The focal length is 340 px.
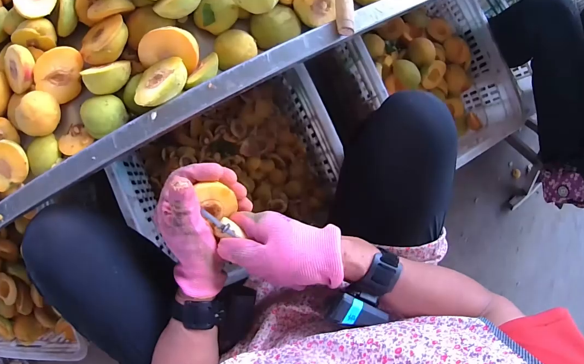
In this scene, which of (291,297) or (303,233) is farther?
(291,297)

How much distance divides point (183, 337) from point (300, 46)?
35.8 centimetres

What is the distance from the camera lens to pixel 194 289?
346mm

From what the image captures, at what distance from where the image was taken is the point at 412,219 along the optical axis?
0.397m

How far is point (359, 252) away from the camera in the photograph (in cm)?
33.9

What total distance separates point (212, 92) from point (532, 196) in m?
1.098

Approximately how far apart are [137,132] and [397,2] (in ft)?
1.156

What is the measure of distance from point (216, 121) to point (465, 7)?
2.073 feet

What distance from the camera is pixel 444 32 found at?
0.682 metres

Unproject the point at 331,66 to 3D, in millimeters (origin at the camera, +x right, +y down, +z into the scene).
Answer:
(90, -253, 712)

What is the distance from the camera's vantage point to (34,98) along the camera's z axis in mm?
294

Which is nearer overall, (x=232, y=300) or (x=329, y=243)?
(x=329, y=243)

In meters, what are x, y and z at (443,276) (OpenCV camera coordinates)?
(0.174, 0.112, 0.349)

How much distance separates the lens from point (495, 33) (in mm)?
598

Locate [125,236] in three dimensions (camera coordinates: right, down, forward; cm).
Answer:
(-21.4, 7.7, 39.8)

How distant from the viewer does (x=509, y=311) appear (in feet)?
1.005

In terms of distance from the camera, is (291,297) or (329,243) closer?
(329,243)

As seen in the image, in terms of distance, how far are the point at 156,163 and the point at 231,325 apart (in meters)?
0.399

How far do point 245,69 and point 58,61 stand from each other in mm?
225

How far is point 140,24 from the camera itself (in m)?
0.342

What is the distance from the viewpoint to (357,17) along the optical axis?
36.8 cm
